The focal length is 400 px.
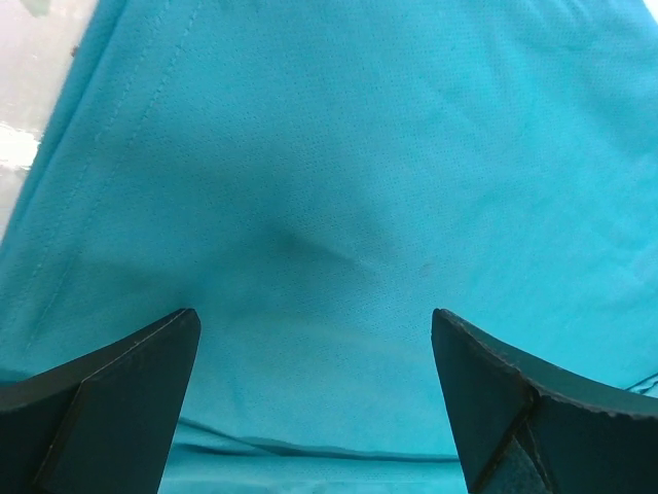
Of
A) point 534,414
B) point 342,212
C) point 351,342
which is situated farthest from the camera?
point 351,342

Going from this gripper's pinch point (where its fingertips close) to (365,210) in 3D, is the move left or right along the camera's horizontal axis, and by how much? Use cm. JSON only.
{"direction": "right", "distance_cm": 2.0}

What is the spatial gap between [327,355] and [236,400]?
45mm

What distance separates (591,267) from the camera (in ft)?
0.73

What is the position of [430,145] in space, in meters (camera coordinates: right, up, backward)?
(0.039, 0.043, -0.165)

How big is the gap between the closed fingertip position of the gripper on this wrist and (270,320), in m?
0.03

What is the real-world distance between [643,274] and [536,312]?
82 millimetres

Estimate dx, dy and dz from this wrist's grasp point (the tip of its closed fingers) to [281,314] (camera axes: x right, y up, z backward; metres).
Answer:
(-0.015, -0.003, -0.021)

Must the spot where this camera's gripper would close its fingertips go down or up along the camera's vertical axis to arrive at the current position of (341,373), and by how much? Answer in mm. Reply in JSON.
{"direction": "down", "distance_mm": 34}

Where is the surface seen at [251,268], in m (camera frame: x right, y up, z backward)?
(-0.033, -0.007, -0.158)

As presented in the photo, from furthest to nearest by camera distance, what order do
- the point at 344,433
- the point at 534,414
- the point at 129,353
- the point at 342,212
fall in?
1. the point at 344,433
2. the point at 342,212
3. the point at 129,353
4. the point at 534,414

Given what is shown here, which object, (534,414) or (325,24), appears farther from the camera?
(325,24)

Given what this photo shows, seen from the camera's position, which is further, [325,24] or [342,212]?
[342,212]

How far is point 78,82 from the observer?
0.12m

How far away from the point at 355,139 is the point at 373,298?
7.1cm

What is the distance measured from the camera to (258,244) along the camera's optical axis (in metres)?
0.16

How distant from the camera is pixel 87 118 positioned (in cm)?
12.2

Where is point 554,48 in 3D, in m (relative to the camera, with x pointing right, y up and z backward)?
(0.092, 0.085, -0.166)

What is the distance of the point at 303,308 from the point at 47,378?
0.10 metres

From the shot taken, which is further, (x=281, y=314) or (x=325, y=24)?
(x=281, y=314)

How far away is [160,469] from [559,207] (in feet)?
0.67

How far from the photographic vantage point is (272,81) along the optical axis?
0.14m

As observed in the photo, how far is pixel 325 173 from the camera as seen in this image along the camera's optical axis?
0.15 meters

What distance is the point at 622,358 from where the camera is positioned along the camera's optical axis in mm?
270

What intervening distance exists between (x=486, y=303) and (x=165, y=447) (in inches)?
6.29

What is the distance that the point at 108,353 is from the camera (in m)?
0.10

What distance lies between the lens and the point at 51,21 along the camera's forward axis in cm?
11.3
